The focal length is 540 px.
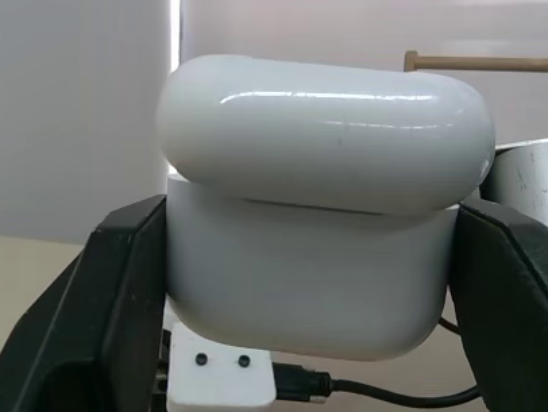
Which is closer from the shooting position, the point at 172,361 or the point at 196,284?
the point at 196,284

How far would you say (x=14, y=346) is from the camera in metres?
0.063

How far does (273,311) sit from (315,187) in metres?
0.026

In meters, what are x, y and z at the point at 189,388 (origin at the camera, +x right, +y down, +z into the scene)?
(-0.035, 0.076, 0.223)

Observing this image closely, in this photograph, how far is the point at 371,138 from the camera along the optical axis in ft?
0.249

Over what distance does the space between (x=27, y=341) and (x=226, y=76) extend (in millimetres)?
45

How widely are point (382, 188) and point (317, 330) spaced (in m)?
0.030

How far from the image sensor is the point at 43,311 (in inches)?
2.60

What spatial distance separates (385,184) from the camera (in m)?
0.078

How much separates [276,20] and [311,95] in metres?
0.960

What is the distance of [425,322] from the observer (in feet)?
0.310

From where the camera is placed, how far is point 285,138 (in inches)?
3.02

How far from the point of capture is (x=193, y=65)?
8.3 centimetres

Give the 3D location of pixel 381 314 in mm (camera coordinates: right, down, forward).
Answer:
(18, 18, 92)

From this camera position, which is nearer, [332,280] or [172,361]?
[332,280]

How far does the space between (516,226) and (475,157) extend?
0.013 m

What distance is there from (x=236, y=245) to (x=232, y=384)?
6.05 inches

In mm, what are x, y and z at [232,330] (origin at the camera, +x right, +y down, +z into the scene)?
(-7, 22, 96)

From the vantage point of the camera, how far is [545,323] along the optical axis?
0.216 ft

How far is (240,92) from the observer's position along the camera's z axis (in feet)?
0.254
